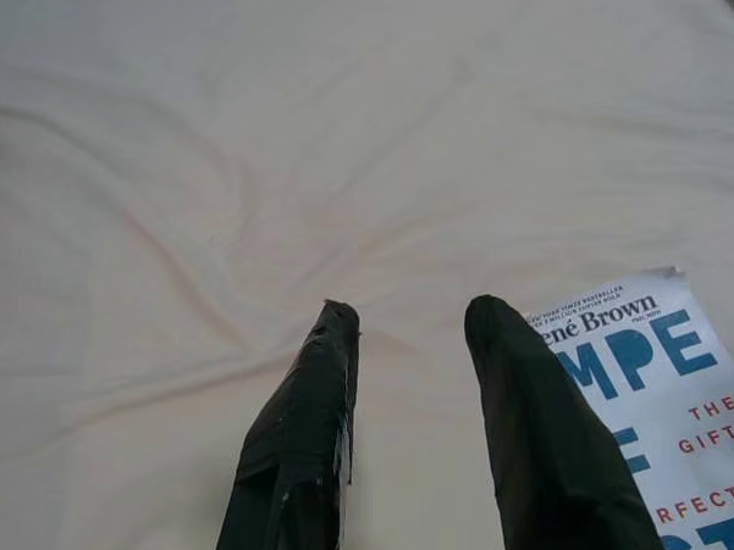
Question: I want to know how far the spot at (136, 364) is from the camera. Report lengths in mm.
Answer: 393mm.

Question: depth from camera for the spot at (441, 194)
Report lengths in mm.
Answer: 449mm.

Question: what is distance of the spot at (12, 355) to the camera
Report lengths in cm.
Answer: 40.8cm.

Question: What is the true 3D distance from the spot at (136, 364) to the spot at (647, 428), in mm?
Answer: 369mm.

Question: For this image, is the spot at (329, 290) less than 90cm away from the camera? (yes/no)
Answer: Yes.

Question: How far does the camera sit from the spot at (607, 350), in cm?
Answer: 34.2cm.

